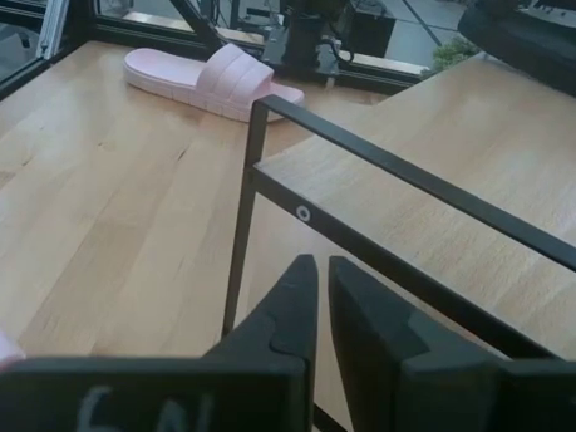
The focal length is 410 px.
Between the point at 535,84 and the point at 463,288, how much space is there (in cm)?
31.3

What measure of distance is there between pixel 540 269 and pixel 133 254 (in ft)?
0.911

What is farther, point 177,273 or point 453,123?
point 177,273

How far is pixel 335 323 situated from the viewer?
3.78 inches

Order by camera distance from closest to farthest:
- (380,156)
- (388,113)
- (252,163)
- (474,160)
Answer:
1. (380,156)
2. (252,163)
3. (474,160)
4. (388,113)

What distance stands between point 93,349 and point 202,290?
85 millimetres

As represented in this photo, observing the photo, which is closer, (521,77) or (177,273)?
(177,273)

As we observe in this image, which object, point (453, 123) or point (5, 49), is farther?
point (5, 49)

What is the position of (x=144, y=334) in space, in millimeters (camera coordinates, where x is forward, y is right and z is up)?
(276, -97, -80)

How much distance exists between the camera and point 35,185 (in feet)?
1.214

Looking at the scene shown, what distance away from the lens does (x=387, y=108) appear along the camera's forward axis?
0.908 feet

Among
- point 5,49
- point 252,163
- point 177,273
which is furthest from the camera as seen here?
point 5,49

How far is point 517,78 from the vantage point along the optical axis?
38.4 centimetres

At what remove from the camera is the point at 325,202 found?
179 millimetres

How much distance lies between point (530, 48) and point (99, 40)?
62.1 centimetres

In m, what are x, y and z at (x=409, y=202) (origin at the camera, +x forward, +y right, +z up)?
(0.191, 0.056, 0.006)

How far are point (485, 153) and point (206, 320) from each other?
213 mm

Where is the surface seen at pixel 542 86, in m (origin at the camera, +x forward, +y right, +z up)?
(0.378, 0.233, 0.119)

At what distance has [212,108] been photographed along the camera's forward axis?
0.530m

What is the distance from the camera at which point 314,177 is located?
0.192 metres

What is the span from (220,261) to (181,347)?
0.084m

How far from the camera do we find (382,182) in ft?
0.656

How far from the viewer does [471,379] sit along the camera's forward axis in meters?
0.042
